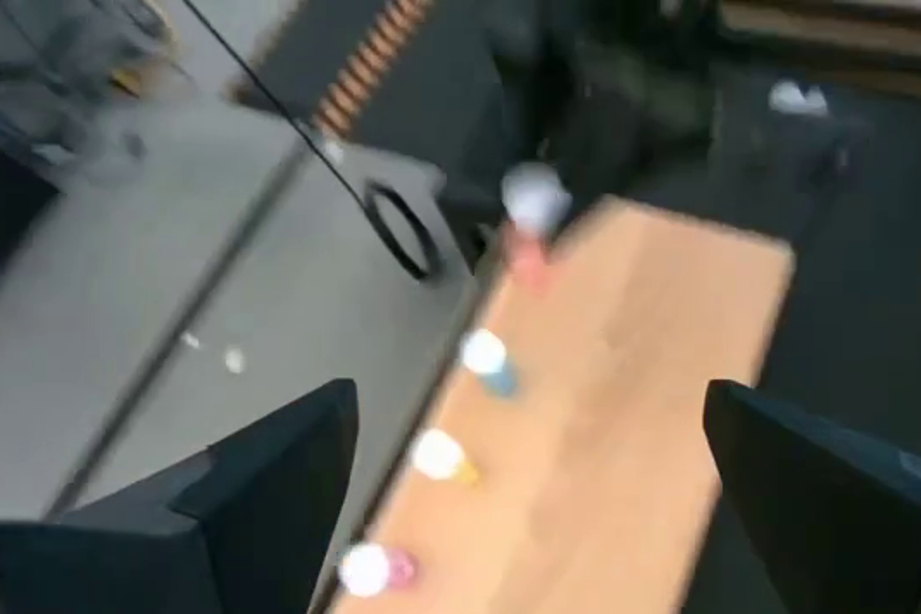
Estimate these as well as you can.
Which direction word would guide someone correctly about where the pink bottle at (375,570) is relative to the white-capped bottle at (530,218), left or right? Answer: Left.
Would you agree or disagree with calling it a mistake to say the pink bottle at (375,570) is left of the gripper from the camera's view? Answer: Disagree.
